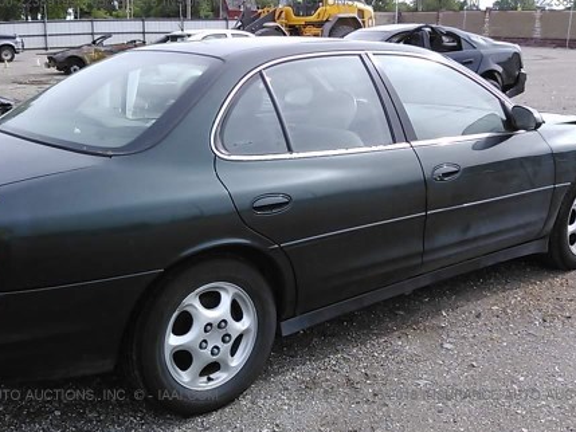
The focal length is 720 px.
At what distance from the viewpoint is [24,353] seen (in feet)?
8.44

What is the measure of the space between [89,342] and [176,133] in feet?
3.03

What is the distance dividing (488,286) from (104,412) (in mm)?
2691

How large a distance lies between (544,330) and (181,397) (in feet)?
7.13

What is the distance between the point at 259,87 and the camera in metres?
3.33

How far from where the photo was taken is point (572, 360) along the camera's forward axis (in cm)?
376

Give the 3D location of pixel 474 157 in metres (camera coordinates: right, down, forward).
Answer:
(1.02, -0.32, 4.05)

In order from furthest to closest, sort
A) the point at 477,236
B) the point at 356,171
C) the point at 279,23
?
the point at 279,23, the point at 477,236, the point at 356,171

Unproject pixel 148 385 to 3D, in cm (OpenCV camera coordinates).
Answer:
(-57, 69, 290)

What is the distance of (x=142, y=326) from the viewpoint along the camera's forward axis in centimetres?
281

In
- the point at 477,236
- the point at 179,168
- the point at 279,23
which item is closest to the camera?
the point at 179,168

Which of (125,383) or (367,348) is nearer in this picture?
(125,383)

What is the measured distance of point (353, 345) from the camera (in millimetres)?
3837

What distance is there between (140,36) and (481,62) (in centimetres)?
3117

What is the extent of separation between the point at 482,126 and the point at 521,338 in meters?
1.22

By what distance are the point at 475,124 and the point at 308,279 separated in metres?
1.58

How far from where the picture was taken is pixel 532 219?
4.49 m

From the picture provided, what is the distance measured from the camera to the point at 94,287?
2.64m

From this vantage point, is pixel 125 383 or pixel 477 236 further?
pixel 477 236

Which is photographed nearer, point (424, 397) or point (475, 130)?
point (424, 397)

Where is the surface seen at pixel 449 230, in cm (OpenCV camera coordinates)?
(86, 8, 393)

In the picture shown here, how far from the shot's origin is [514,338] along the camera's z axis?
13.1 ft

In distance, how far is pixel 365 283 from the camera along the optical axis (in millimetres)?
3616
